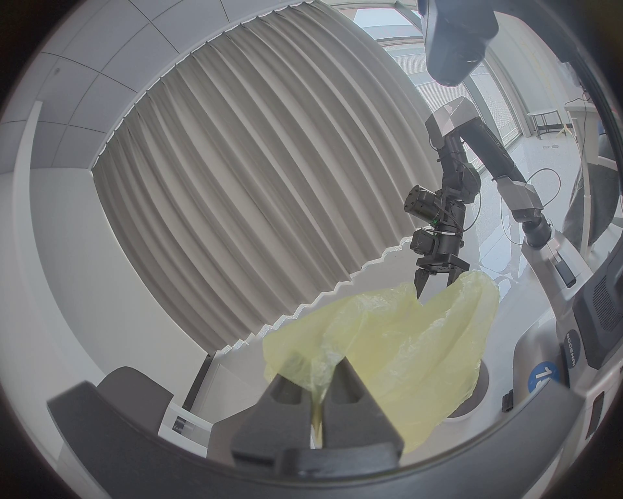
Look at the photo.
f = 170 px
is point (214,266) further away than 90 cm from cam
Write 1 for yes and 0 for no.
1

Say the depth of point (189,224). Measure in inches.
About 49.6 in from the camera.

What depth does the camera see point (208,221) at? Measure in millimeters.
Around 1330 mm.

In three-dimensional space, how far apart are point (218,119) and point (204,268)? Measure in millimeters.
It's about 1306 mm.

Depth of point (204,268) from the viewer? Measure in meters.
Roughly 1.386 m.

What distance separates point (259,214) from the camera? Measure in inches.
It's 53.2 in away.

